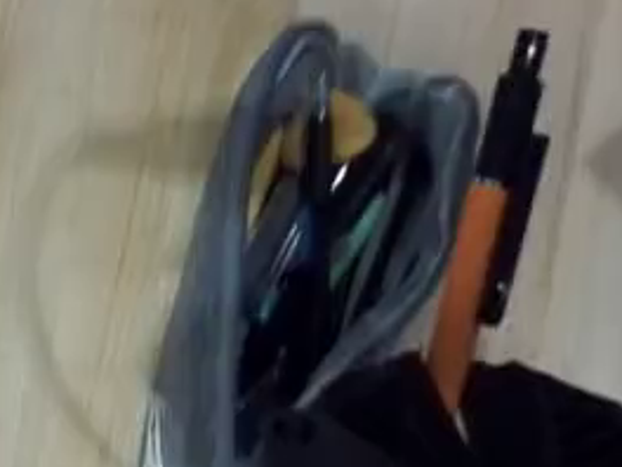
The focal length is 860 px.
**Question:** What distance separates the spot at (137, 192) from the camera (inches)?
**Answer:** 16.1 inches

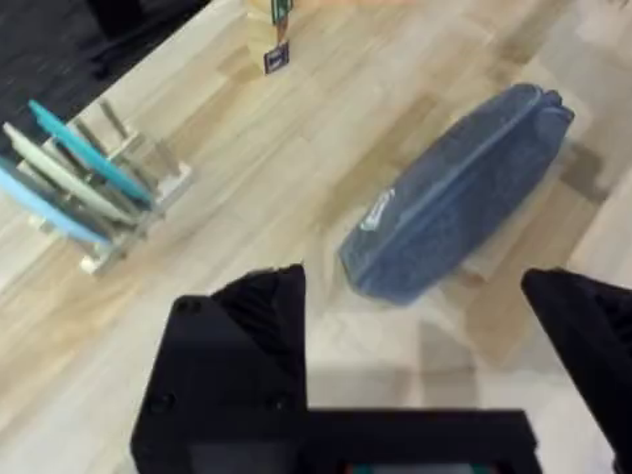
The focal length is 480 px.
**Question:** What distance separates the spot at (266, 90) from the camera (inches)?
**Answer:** 19.2 inches

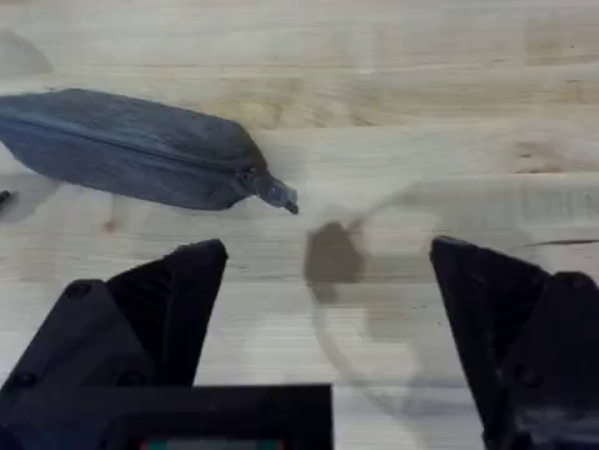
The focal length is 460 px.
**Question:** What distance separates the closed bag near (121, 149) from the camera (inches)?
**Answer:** 13.2 inches

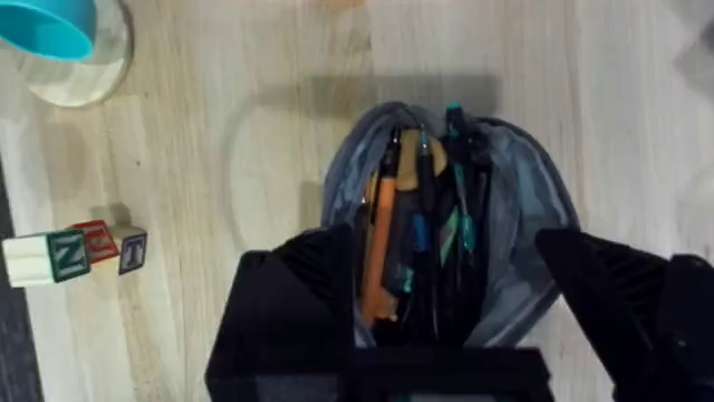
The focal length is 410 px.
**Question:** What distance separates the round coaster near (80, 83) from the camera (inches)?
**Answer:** 12.2 inches

